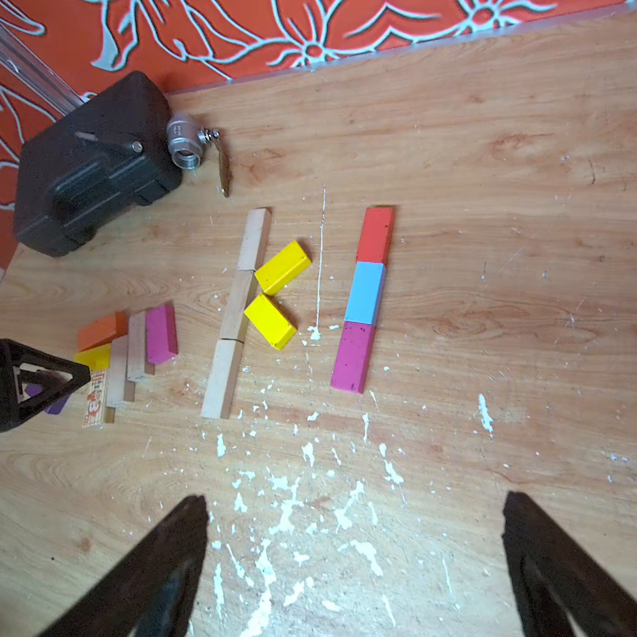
the depth at the red block at (375,237) (centimeters)? No need to be exact.
Answer: 37
After going 40 cm forward, am I still short of the pale wood block at (216,407)? Answer yes or no.
Answer: No.
Exercise: find the lateral displacement from the fingertips to the pale wood block at (216,407). Use centimeters. No need to be exact.
Answer: left 14
